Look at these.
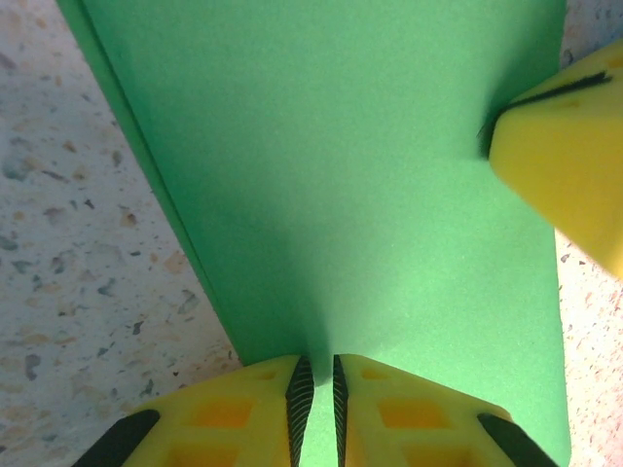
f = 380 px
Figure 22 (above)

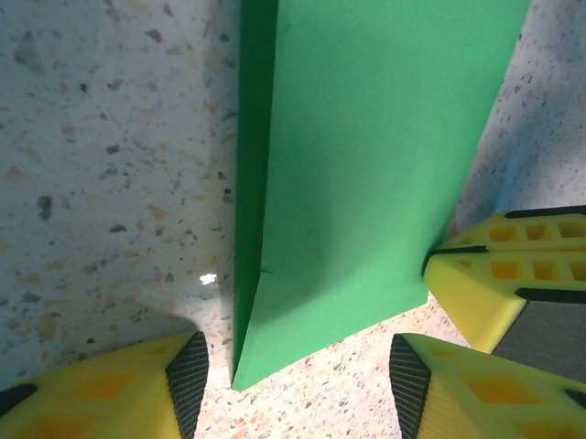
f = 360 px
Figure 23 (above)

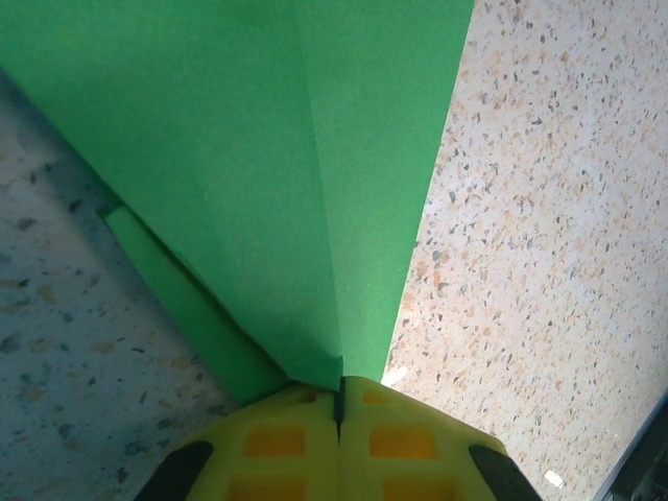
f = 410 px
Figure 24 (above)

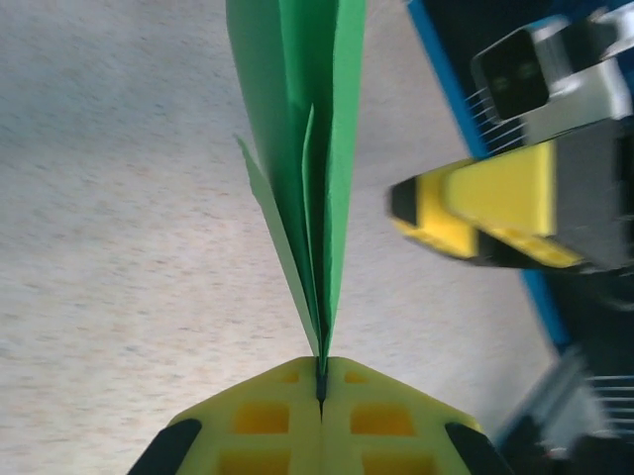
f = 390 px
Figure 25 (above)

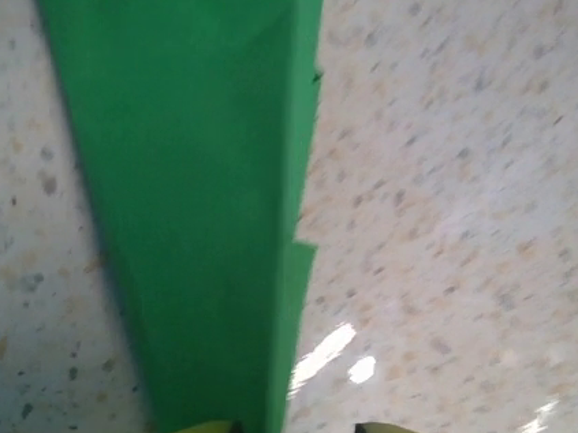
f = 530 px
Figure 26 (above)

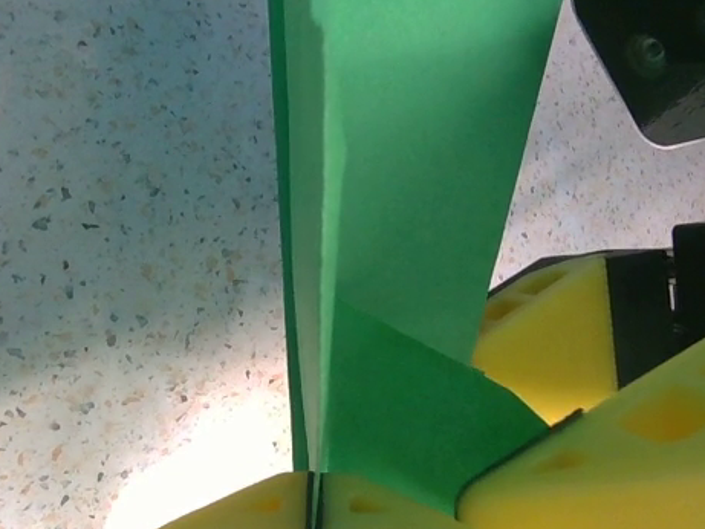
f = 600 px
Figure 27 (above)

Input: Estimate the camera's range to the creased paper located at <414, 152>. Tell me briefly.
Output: Roughly 10.2 cm from the viewpoint.
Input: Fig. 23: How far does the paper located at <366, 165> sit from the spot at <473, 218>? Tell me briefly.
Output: Just about 8.7 cm.
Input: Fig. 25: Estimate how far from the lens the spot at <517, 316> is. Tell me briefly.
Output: Estimated at 58.8 cm.
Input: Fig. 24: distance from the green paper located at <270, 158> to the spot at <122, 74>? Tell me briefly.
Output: About 2.6 cm apart.
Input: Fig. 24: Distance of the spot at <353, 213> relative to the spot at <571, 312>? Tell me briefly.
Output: ~12.1 cm
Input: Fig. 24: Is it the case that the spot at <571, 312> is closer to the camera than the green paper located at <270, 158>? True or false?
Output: False.
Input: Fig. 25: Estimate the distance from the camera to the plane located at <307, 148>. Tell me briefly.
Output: Around 8.8 cm.
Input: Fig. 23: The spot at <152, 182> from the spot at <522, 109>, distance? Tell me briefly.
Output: Just about 15.9 cm.
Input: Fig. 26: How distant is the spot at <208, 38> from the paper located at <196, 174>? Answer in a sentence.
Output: My estimate is 2.8 cm.
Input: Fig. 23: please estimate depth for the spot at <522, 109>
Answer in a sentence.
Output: The depth is 15.5 cm.
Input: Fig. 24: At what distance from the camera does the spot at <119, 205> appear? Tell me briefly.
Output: Estimated at 6.1 cm.
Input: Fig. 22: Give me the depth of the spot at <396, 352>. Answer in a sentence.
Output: The depth is 10.3 cm.
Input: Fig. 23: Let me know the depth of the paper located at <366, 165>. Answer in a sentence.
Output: It's 10.6 cm away.
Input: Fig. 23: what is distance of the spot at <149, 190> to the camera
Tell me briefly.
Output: Close to 7.2 cm.
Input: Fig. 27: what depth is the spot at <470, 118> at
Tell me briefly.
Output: 10.5 cm.
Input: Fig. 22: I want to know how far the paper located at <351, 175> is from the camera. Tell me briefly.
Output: Close to 7.8 cm.
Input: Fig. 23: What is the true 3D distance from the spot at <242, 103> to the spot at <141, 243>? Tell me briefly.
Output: About 3.6 cm.
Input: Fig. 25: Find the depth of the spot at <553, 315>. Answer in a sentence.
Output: It's 67.8 cm away.
